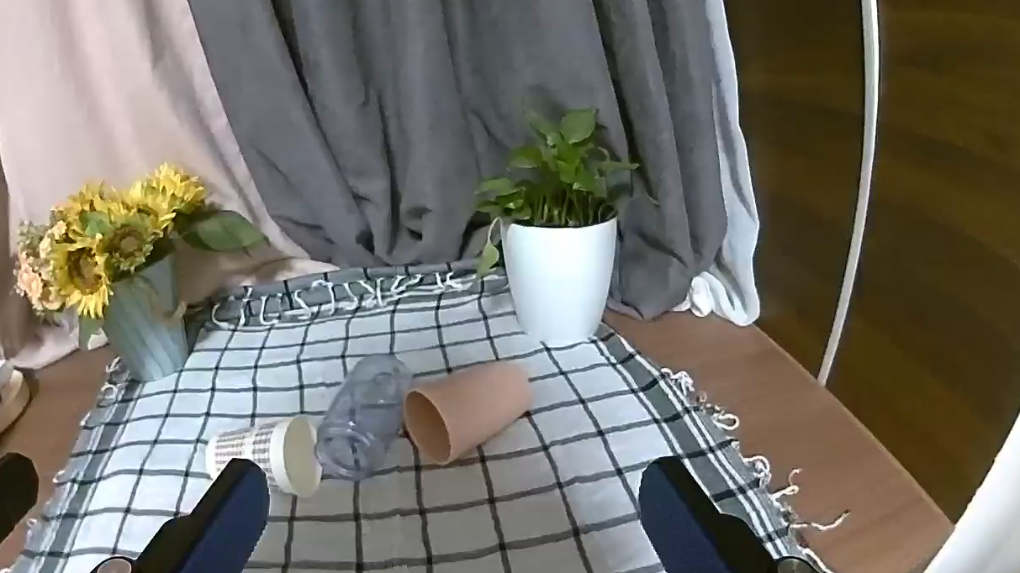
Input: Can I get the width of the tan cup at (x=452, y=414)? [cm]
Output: ~7.0 cm.
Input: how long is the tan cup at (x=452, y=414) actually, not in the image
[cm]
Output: ~12.5 cm.
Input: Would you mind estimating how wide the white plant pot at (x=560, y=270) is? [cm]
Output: ~12.3 cm.
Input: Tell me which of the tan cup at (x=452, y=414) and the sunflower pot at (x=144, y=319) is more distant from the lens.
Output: The sunflower pot.
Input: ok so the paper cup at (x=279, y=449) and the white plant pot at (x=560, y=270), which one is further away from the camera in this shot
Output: The white plant pot.
